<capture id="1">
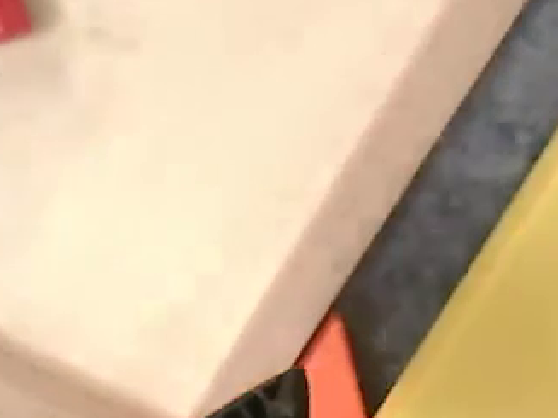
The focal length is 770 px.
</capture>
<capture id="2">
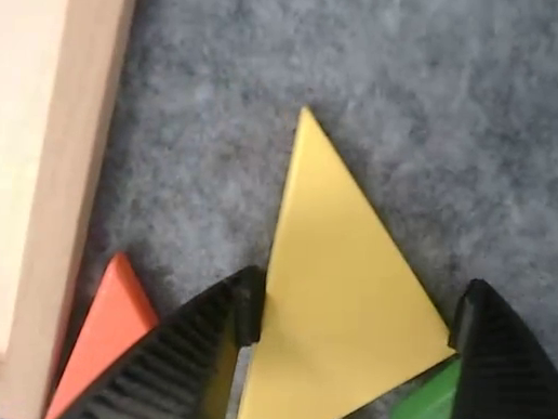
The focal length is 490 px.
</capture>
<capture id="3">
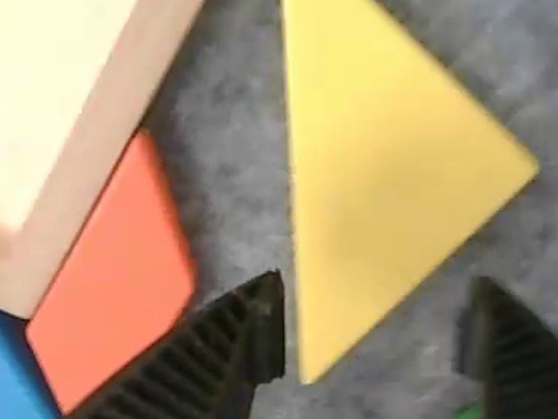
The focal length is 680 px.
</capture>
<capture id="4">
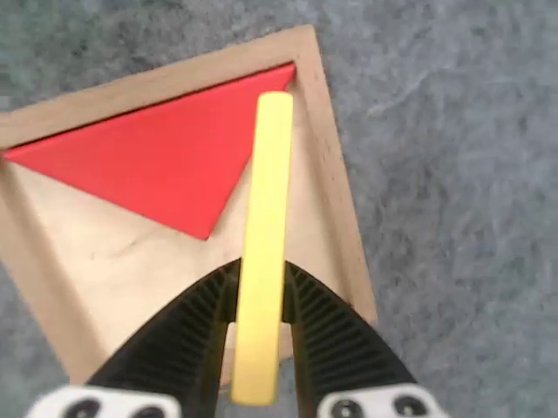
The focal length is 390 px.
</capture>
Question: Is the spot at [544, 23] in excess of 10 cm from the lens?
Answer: Yes

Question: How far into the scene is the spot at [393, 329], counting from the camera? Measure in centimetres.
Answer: 20.1 cm

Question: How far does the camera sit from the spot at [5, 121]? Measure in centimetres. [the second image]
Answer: 10.7 cm

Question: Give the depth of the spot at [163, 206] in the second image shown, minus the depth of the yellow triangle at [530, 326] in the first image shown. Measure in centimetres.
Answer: -2.3 cm

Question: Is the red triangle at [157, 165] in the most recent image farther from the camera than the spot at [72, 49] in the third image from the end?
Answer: Yes

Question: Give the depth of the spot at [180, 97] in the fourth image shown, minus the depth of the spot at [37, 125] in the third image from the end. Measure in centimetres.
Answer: 3.5 cm

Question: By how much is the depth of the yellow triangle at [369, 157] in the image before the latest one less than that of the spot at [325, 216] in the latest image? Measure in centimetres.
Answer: 3.6 cm

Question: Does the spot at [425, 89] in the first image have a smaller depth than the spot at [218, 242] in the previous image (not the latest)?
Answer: Yes

